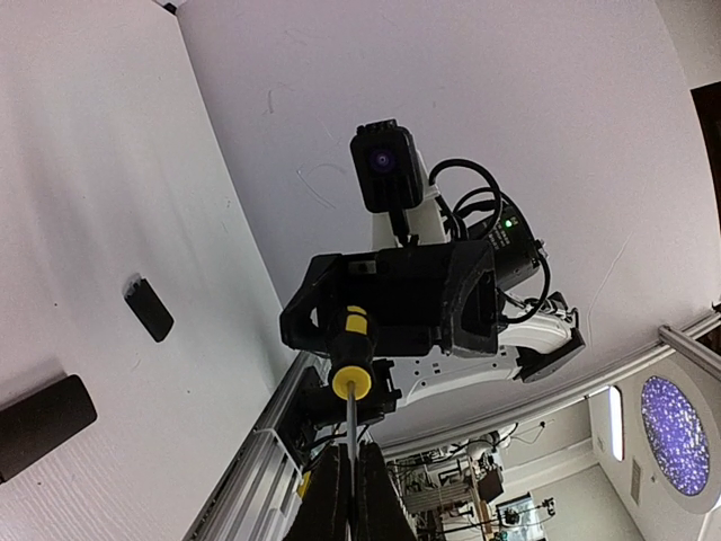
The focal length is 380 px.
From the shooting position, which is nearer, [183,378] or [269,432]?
[183,378]

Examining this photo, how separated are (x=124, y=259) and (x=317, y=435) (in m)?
0.389

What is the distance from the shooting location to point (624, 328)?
26.11 inches

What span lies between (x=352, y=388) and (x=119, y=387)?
244 mm

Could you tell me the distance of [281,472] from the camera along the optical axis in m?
0.437

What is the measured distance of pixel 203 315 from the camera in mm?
439

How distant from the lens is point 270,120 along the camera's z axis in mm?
671

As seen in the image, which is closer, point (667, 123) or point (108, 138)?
point (108, 138)

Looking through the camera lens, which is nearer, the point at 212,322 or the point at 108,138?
the point at 108,138

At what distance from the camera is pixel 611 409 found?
386.5cm

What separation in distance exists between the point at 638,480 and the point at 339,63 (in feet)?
17.300

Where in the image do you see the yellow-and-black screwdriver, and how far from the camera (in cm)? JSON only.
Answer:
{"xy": [352, 349], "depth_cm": 14.9}

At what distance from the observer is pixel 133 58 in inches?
17.03

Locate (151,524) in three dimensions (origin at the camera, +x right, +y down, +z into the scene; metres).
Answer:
(-0.162, 0.212, 0.234)

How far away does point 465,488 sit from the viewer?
8.808 ft

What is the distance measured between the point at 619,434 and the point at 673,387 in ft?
7.163

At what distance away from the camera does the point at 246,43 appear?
2.126ft

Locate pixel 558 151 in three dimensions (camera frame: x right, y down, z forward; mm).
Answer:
(383, -207, 617)
